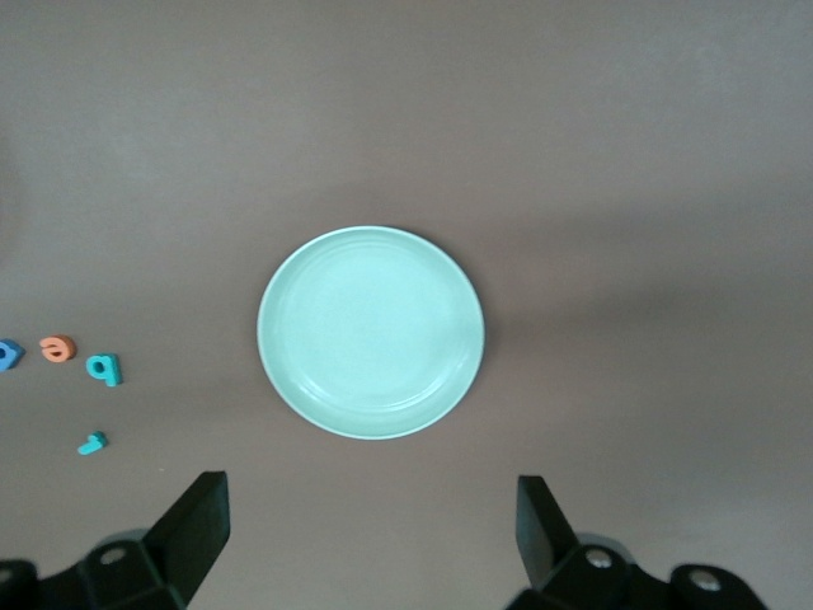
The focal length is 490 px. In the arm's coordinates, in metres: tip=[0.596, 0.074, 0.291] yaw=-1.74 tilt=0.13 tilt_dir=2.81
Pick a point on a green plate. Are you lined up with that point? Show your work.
Green plate: at (371, 333)
Where the gripper would land: (400, 295)
Offset right in the image: about -0.027 m
Offset up in the image: about -0.036 m
Image right, in the arm's axes = (cos(yaw), sin(yaw)) = (cos(-1.74), sin(-1.74)) = (-0.168, -0.986)
Image up, in the arm's axes = (-sin(yaw), cos(yaw)) = (0.986, -0.168)
Move = offset right * image right + offset up * image up = -0.027 * (-0.168, -0.986) + (-0.036) * (0.986, -0.168) = (-0.031, 0.033) m
New position = tip + move = (0.596, 0.074) + (-0.031, 0.033) = (0.565, 0.107) m
Distance to move = sqrt((-0.031)^2 + 0.033^2) = 0.045 m
Lined up (within 0.02 m)? 0.045 >= 0.02, so no
